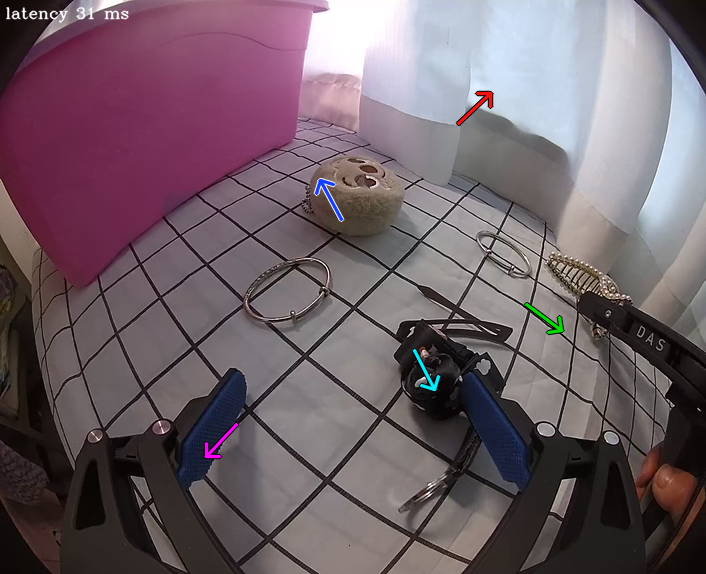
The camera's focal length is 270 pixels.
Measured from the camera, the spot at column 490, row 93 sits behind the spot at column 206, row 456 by 13.8 centimetres.
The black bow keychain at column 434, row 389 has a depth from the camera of 10.3 centimetres.
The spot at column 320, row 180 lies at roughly 16.6 centimetres from the camera.
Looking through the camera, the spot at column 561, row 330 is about 15.5 centimetres away.
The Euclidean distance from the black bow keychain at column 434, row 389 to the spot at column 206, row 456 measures 9.1 centimetres.
